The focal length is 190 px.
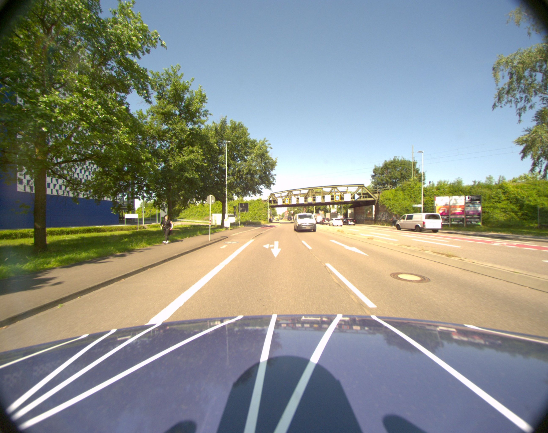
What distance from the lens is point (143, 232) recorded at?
2066 cm

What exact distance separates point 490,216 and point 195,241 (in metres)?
34.6

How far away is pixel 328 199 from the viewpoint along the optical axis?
43.8 m

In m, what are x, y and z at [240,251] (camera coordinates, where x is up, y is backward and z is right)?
(-1.63, -9.68, -1.76)

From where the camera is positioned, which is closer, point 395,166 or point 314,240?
point 314,240

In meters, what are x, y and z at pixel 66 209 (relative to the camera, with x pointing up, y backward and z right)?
(1.34, -28.69, -31.09)

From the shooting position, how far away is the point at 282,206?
62.6 metres

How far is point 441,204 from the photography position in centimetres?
2378

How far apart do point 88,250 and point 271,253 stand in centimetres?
945

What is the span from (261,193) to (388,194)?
23771 millimetres

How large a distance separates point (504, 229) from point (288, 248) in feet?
80.1

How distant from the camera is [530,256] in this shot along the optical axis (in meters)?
7.81

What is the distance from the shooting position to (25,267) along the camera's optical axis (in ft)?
19.6

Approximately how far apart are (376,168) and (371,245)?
5196 centimetres

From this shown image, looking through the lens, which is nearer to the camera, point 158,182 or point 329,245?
point 329,245

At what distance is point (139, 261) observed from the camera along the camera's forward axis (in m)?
7.18

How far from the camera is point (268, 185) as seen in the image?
26246 millimetres

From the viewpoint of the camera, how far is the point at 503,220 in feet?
75.2

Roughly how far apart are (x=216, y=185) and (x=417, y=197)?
32.0 m

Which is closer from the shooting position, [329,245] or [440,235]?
[329,245]

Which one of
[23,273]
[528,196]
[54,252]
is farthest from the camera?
[528,196]

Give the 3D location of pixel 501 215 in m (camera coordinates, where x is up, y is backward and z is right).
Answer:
(0.31, -23.54, 27.70)

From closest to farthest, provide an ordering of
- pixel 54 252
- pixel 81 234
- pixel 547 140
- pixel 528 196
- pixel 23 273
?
pixel 23 273 → pixel 54 252 → pixel 547 140 → pixel 81 234 → pixel 528 196
